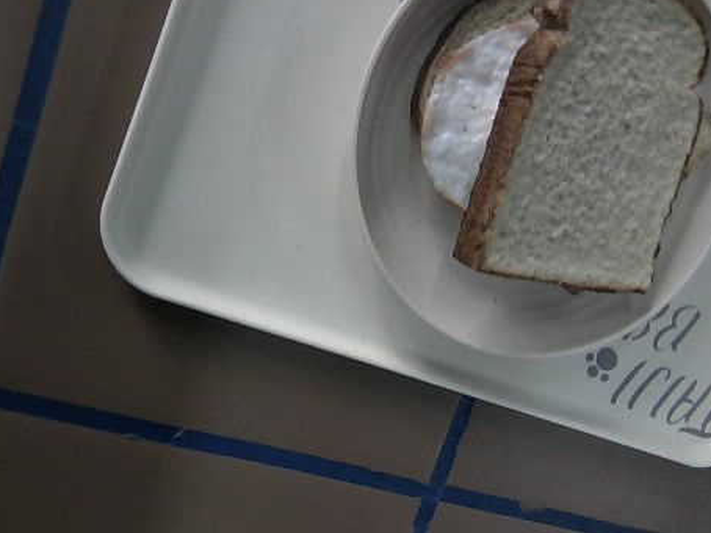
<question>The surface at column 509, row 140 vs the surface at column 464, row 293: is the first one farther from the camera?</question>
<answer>Nope</answer>
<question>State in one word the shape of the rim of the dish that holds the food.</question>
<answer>Round</answer>
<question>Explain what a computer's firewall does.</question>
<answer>A firewall monitors network traffic and blocks connections that its rules don't allow.</answer>
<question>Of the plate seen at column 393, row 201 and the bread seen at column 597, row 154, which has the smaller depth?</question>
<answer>The bread</answer>
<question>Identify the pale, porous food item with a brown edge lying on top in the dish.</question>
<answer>It is a slice of bread.</answer>
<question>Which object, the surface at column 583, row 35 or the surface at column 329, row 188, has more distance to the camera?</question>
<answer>The surface at column 329, row 188</answer>
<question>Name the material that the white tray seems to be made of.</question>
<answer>Probably plastic</answer>
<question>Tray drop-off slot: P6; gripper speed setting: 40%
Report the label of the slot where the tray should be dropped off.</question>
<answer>Slot P6</answer>
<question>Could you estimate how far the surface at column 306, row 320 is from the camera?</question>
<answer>About 385 mm</answer>
